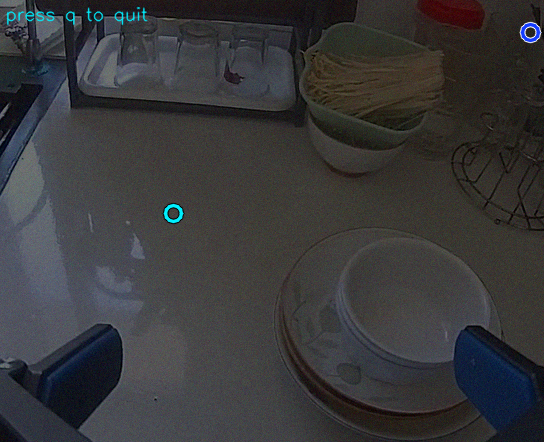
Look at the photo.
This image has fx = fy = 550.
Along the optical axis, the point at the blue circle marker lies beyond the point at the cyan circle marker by 12.0 centimeters.
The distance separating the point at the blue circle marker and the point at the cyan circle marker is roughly 52.9 centimeters.
